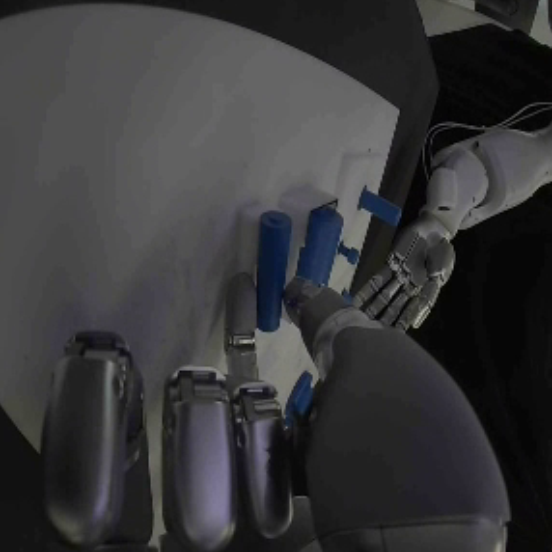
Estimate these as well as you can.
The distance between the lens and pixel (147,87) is 7.2 centimeters.
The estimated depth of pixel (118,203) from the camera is 7.6 centimeters.
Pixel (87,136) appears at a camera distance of 6.3 centimeters.
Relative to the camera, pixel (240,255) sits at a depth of 14.0 centimeters.
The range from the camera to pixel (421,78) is 36.7 centimeters.
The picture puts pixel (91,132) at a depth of 6.3 centimeters.
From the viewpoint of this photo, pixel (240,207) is 12.7 centimeters away.
